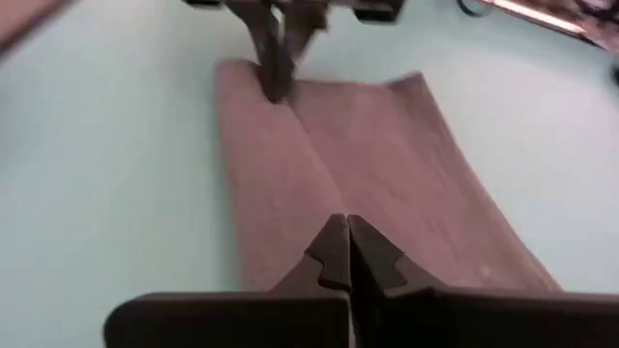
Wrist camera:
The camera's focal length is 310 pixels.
[request] Tell me the distance from the viewpoint to point <428, 155>. I need it in mm. Format: JSON
[reply] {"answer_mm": 295}
[request] Tell me the distance from the viewpoint to point <464, 111>. I need it in mm. Format: JSON
[reply] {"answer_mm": 355}
[request] Tell me the distance from the viewpoint to point <430, 19>. I need it in mm. Format: JSON
[reply] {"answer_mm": 477}
[request] Tell me the distance from the viewpoint to point <19, 27>. I need it in mm. Format: JSON
[reply] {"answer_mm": 246}
[request] Tell me the distance from the viewpoint to point <194, 202>. I need it in mm. Format: JSON
[reply] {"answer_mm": 205}
[request] Tell me the distance from the viewpoint to point <466, 194>. I need it in mm. Format: JSON
[reply] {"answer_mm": 277}
[request] Give the depth of point <309, 31> relative to the camera. I need it in mm. Format: JSON
[reply] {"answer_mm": 255}
